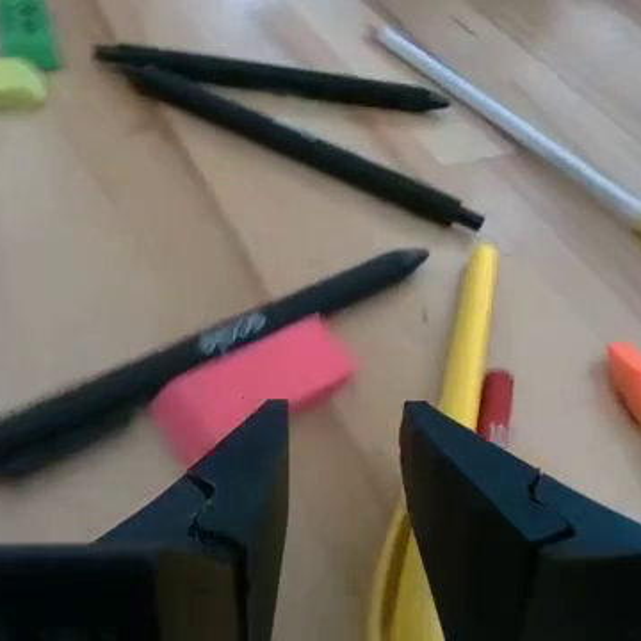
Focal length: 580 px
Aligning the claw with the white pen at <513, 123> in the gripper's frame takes 0.08 metres right and 0.05 metres up.
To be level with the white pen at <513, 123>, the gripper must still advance 0.16 metres.
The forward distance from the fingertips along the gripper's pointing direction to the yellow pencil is 0.06 metres.
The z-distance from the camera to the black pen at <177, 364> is 0.14 metres.
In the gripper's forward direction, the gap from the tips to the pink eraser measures 0.03 metres.
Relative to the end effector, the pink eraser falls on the left.
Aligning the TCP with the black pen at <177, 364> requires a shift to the left.
